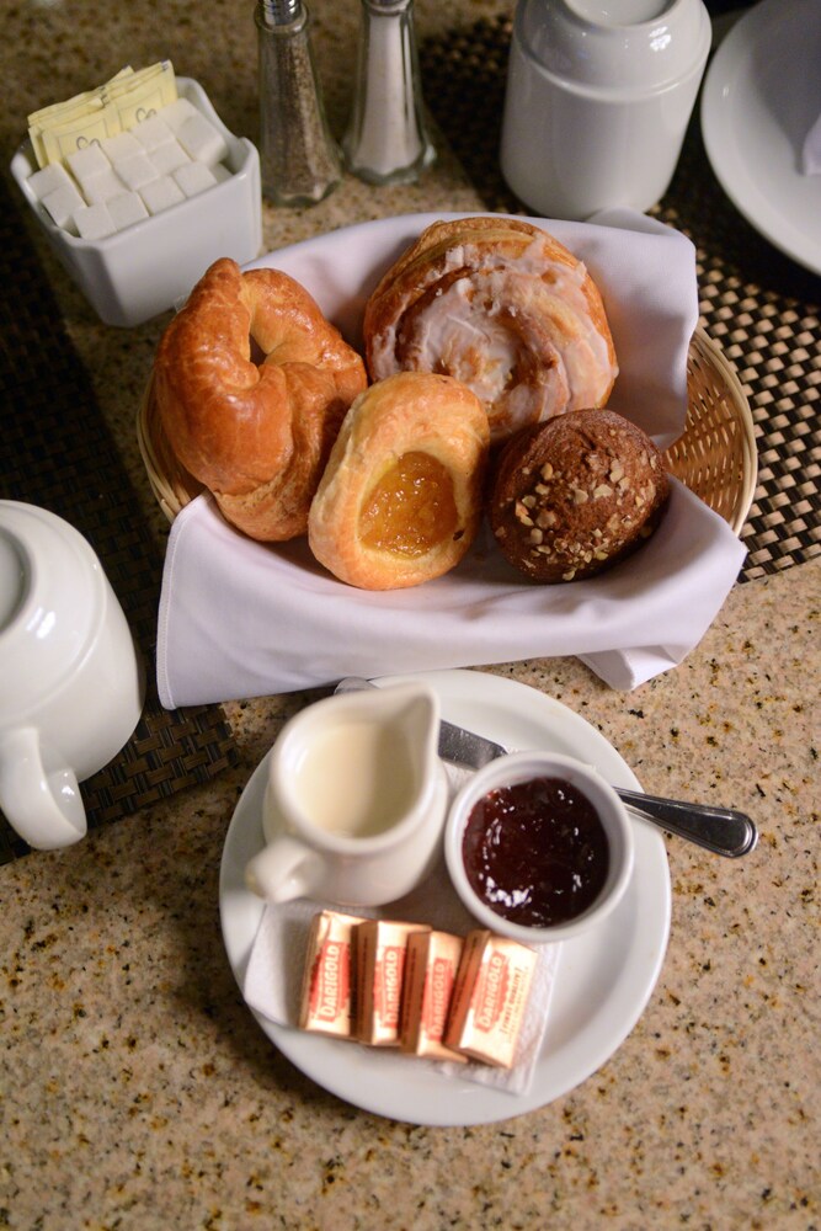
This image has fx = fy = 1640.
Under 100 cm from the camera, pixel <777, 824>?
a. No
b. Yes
b. Yes
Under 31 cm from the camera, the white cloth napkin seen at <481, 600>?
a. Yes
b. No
b. No
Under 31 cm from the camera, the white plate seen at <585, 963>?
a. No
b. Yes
a. No
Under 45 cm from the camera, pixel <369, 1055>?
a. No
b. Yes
a. No
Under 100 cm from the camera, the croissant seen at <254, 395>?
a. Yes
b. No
a. Yes
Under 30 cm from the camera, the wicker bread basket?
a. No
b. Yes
a. No
